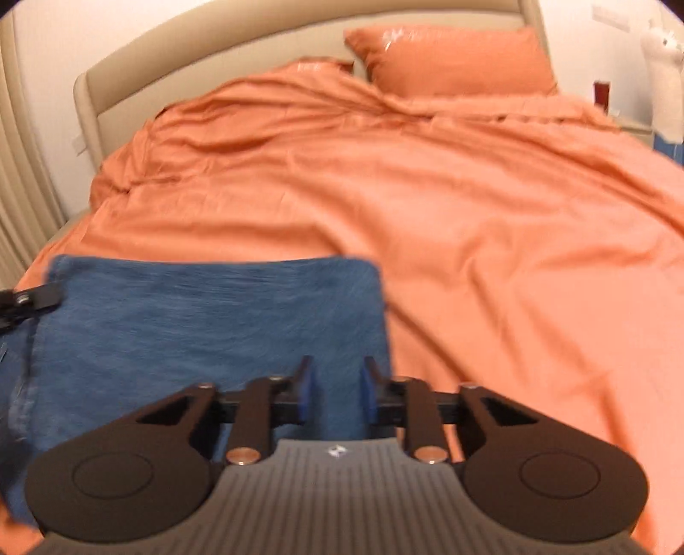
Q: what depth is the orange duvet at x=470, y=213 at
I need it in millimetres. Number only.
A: 308
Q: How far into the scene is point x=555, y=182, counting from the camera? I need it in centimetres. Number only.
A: 31.8
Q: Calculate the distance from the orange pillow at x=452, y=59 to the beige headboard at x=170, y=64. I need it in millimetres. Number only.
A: 994
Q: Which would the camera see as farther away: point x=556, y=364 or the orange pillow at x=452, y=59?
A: orange pillow at x=452, y=59
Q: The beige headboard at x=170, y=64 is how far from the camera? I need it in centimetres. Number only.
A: 87.3
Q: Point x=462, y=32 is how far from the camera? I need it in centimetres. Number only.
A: 71.8
